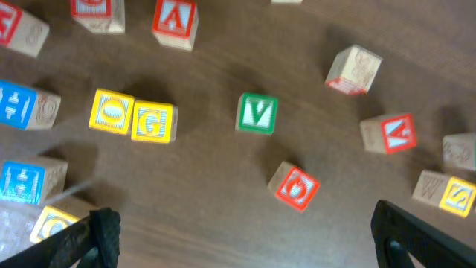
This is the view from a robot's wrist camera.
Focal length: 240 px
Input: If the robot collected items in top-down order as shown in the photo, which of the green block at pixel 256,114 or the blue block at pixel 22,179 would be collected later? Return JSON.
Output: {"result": "the blue block"}
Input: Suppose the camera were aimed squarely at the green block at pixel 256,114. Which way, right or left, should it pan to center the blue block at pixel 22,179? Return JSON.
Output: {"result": "left"}
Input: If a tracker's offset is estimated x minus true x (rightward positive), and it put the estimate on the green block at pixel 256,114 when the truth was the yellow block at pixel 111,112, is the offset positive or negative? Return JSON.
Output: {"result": "positive"}
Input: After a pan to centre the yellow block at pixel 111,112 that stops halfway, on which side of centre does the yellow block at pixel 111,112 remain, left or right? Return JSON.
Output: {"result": "left"}
